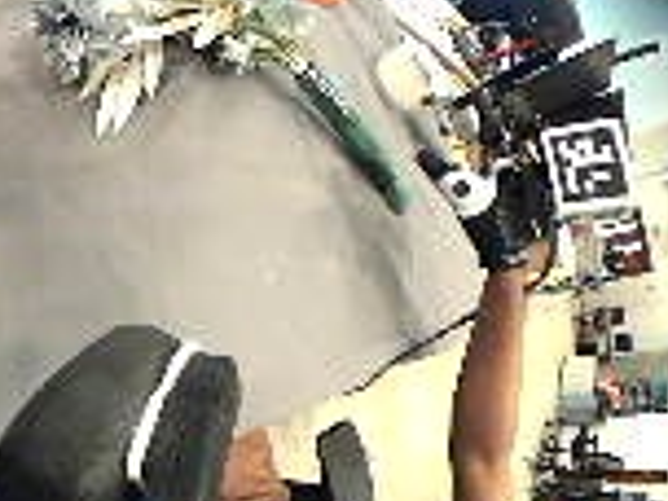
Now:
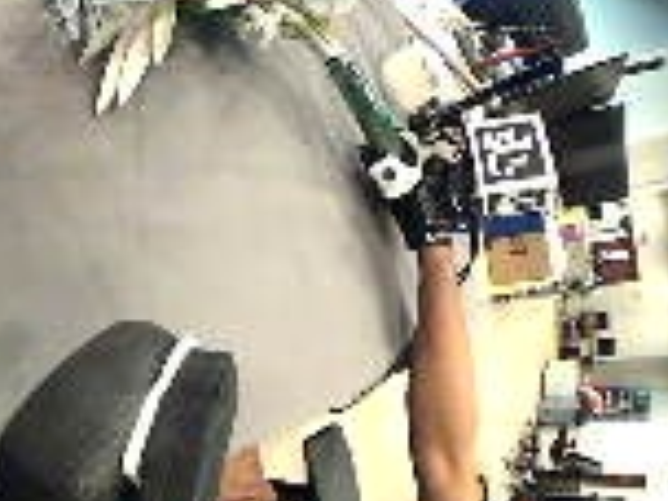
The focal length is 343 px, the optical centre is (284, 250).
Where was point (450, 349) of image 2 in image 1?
moved
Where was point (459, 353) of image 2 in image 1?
moved
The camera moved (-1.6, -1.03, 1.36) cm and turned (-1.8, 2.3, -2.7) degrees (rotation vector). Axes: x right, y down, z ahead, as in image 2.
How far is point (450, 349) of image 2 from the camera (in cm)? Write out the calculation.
Match in image 1: it moved, so can't triangulate
Depth by eye: about 32.6 cm
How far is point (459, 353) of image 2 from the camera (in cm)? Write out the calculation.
Match in image 1: it moved, so can't triangulate
Depth by eye: about 32.4 cm
